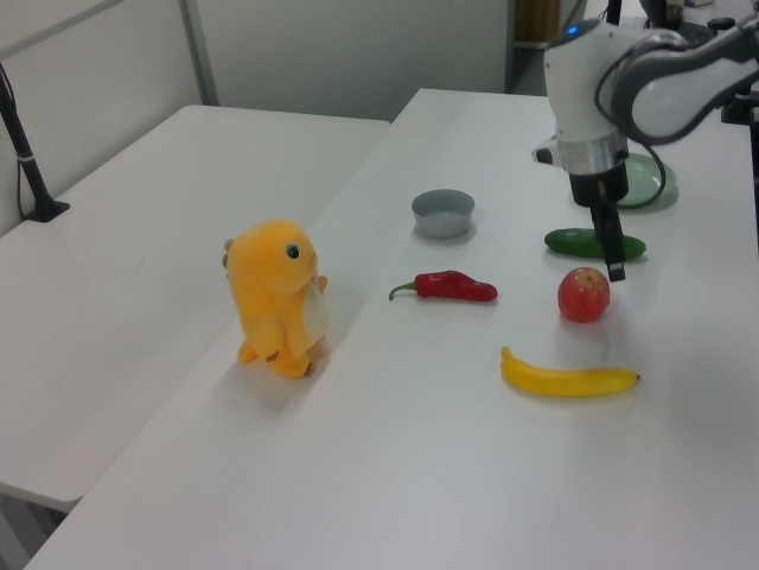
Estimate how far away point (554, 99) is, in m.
0.923
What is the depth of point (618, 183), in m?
0.968
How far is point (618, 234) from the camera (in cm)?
96.6
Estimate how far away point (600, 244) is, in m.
1.007
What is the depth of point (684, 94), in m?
0.790
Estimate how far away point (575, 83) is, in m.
0.891
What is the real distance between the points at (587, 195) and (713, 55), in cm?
25.2
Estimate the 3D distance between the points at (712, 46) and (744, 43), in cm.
3.1
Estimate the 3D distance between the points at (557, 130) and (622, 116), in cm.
13.3
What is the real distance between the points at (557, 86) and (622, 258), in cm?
24.8
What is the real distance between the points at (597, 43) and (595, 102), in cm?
7.1
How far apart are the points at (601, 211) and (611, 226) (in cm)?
3.1
